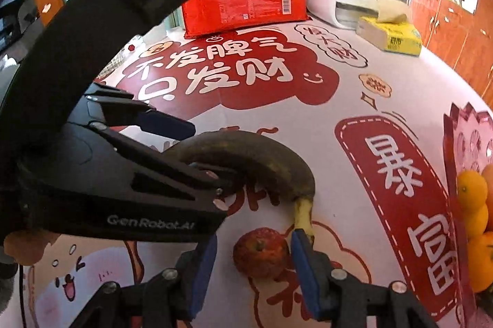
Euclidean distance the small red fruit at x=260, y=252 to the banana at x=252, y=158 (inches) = 2.4
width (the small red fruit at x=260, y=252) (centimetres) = 3.1
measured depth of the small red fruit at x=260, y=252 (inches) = 4.2
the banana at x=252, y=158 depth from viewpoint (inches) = 5.4
